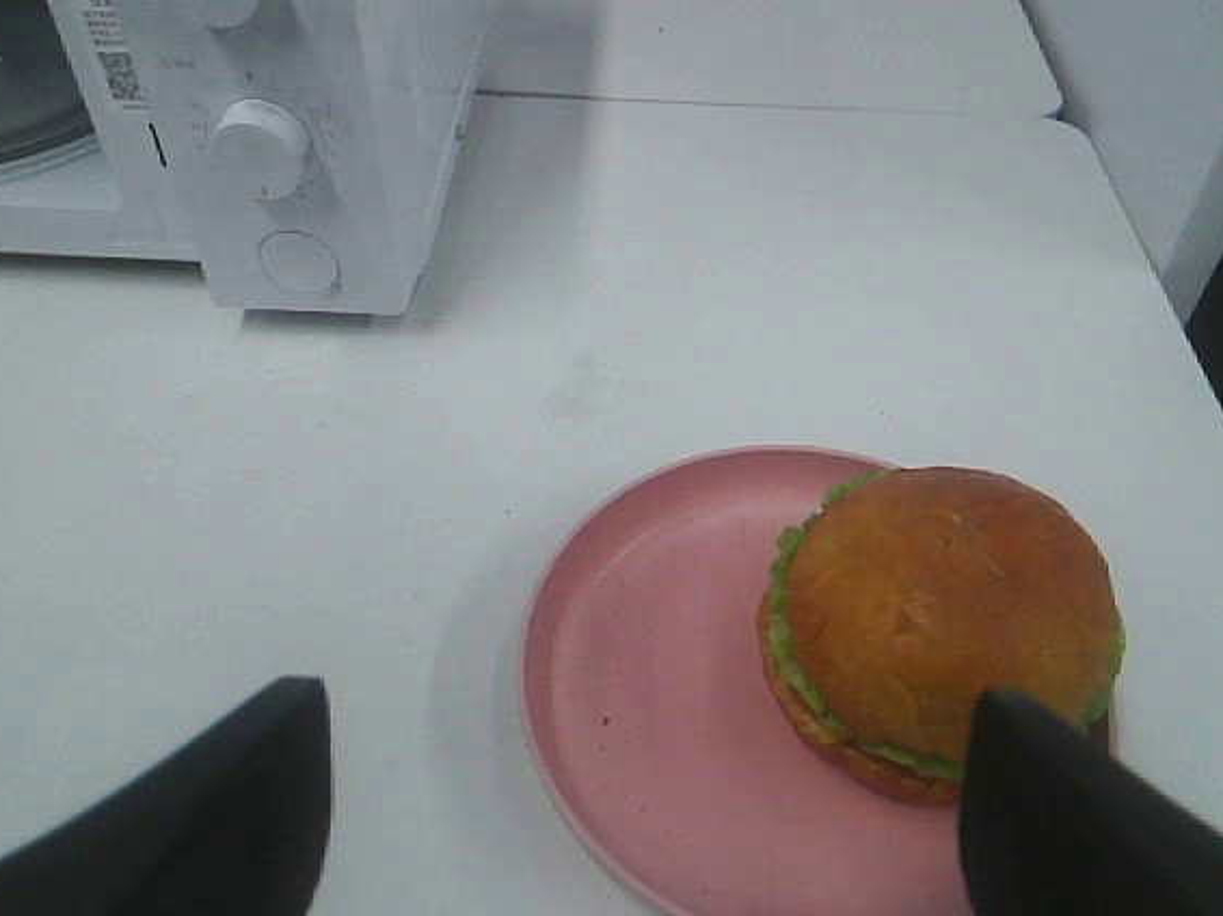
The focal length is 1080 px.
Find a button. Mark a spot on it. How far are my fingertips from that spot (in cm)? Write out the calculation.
Where the fingertips would meet: pixel (661, 759), depth ≈ 12.0 cm
Button: pixel (297, 260), depth ≈ 49.7 cm
Ahead = object depth - fingertip depth = 49.7 - 12.0 = 37.7 cm
Right of the fingertips ≈ -16.6 cm
Down from the fingertips ≈ -13.1 cm
Straight-line distance = √(ahead² + right² + down²) = √(37.7² + (-16.6)² + (-13.1)²) = 43.2 cm
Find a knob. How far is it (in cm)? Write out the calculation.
Pixel: (262, 145)
Edge pixels: (240, 191), (282, 108)
Span in the image = √((282 - 240)² + (191 - 108)²) = 93 px
Actual span ≈ 3.9 cm
Depth = focal length · actual span / span in the image = 1080 · 3.9 / 93 = 45.3 cm
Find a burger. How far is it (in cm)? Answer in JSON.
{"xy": [934, 588], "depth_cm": 31.3}
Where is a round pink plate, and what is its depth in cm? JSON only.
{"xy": [675, 768], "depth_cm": 37.0}
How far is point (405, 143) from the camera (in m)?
0.499
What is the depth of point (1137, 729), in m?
0.394
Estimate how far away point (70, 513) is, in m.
0.451
